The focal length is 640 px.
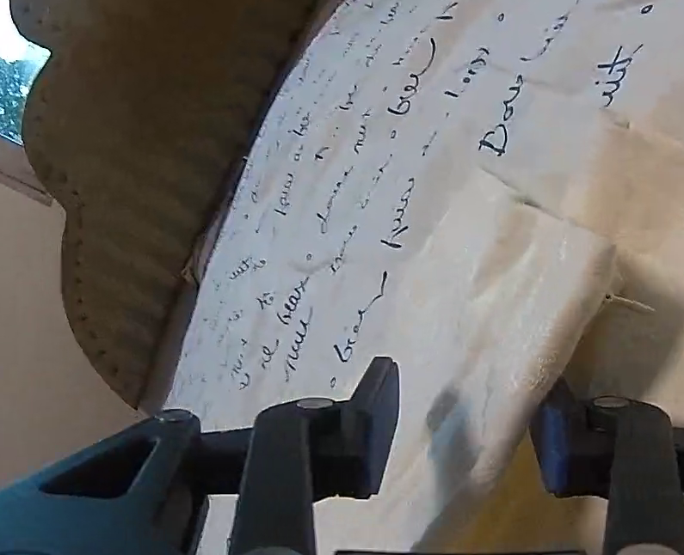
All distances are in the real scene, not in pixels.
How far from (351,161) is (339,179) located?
17 millimetres

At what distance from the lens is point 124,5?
4.562 feet

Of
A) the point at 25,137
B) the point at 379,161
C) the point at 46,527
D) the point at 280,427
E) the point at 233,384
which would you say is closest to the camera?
the point at 46,527

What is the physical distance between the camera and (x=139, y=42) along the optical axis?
1416mm

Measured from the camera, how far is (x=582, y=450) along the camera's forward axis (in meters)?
0.089

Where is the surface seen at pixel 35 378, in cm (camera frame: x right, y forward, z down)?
(-80.3, 152.9, 26.7)

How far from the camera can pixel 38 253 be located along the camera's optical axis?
1.484m

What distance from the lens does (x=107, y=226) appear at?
1.472 m

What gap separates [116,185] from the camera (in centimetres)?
146.1

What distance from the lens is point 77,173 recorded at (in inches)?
56.46

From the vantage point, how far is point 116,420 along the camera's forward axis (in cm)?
158.7

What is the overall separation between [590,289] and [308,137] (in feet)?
1.578

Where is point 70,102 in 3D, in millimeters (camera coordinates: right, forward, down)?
(-658, 1399, -394)

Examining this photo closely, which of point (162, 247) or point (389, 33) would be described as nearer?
point (389, 33)

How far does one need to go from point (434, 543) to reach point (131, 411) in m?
1.597

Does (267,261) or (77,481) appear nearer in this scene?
(77,481)

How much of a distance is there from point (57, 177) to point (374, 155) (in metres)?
1.247

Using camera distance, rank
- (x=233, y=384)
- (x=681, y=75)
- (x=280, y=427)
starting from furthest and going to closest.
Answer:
(x=233, y=384) > (x=681, y=75) > (x=280, y=427)

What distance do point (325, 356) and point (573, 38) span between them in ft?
0.702

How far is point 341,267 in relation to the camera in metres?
0.386

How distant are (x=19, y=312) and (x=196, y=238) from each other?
513 millimetres

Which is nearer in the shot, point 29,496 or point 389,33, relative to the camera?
point 29,496

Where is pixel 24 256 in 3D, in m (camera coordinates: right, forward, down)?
(-0.802, 1.477, -0.038)
